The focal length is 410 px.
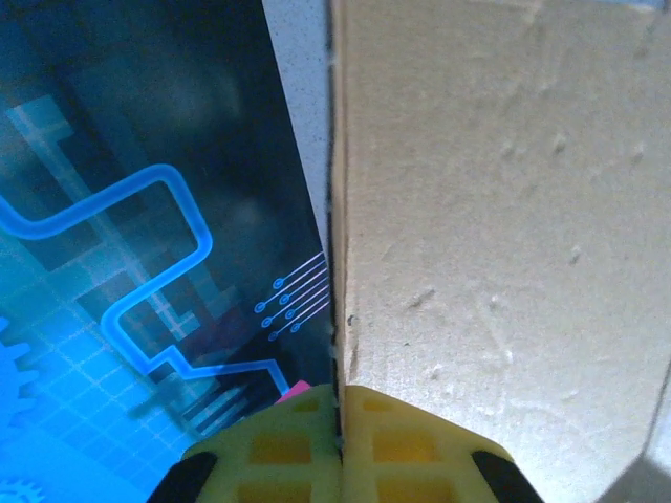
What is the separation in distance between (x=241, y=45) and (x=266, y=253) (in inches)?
9.94

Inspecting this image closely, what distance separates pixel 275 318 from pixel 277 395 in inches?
7.24

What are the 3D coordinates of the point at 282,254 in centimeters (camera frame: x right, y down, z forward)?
(-7.5, -0.2, 57.0)

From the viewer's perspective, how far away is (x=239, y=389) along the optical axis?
2.117 feet

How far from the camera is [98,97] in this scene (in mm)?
337

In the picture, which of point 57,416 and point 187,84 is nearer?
point 187,84

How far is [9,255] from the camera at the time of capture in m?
0.346

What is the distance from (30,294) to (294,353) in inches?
16.13

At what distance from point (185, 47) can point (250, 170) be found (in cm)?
14.3

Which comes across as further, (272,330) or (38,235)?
(272,330)

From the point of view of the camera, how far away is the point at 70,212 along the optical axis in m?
0.363

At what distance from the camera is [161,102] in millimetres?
372

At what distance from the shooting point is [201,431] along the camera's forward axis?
63.5 centimetres

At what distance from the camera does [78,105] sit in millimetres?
330

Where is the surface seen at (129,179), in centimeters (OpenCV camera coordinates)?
(-19.6, -7.2, 38.5)

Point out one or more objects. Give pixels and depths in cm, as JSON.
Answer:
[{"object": "blue back panel", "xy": [94, 210], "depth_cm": 37.7}]

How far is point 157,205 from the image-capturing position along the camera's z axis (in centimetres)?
41.5

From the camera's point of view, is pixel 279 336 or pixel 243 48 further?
pixel 279 336
